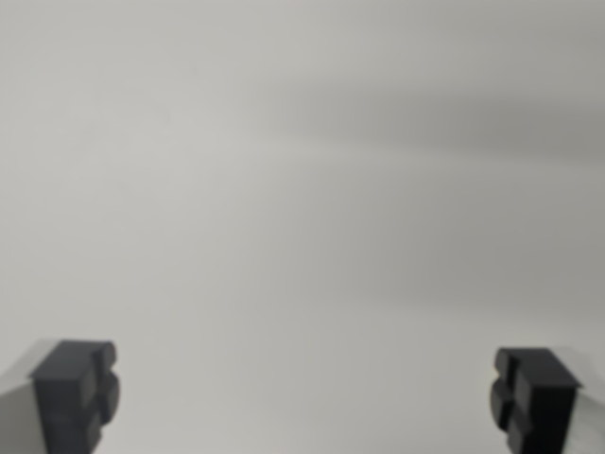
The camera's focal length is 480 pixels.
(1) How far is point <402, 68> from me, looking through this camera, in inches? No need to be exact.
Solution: 16 inches.
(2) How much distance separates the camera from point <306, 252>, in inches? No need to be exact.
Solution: 18 inches.
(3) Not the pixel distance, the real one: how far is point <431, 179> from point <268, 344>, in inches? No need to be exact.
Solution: 9 inches.
